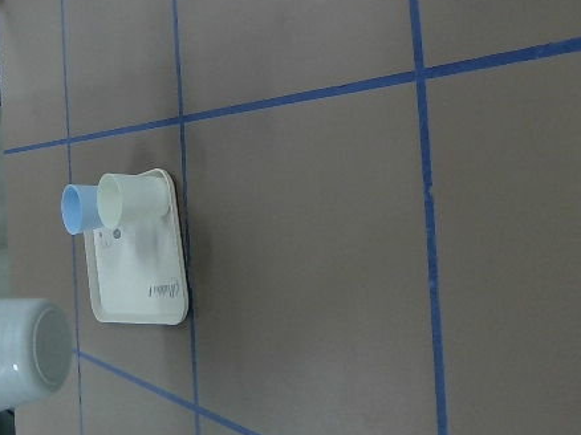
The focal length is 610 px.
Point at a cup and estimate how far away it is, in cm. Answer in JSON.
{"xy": [128, 196], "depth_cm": 81.8}
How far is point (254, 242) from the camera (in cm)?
73.1
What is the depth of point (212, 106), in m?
0.791
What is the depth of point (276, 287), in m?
0.700
